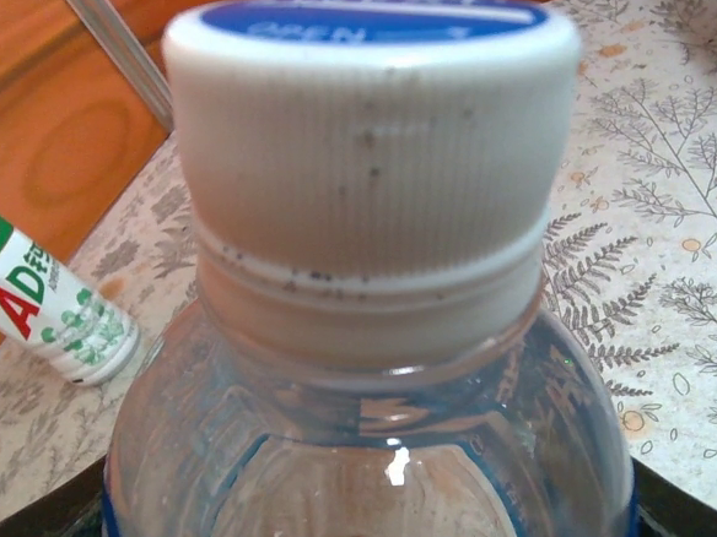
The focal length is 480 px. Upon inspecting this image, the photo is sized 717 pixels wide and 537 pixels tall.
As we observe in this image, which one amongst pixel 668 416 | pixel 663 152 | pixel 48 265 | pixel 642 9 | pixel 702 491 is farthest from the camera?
pixel 642 9

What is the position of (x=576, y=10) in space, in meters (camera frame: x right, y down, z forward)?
(0.218, -0.259, 0.472)

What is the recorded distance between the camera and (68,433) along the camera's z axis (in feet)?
1.165

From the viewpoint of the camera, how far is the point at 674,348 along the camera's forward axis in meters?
0.218

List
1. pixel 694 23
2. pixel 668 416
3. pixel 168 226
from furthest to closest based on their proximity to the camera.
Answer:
pixel 168 226, pixel 694 23, pixel 668 416

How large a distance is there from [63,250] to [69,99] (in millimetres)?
212

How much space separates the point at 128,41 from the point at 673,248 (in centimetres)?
75.7

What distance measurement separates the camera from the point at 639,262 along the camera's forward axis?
0.255 m

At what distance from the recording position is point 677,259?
0.247 m

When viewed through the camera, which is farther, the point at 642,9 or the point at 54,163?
the point at 54,163

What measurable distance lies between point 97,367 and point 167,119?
54.2 cm

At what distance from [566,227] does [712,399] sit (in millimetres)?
124

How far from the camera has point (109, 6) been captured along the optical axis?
672 millimetres

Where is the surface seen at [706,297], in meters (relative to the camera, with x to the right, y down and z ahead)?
(0.166, 0.014, 0.228)

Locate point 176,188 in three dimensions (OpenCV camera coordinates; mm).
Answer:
(-225, -99, 587)

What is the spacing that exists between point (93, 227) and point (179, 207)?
164 millimetres

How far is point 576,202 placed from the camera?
301 millimetres

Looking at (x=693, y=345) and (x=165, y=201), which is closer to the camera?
(x=693, y=345)

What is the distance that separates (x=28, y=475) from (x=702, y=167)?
0.491m

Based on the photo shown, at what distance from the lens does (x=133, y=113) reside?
744 millimetres

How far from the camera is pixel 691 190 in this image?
27.2 centimetres

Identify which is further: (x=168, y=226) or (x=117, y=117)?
(x=117, y=117)

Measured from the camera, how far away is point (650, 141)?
0.311 metres
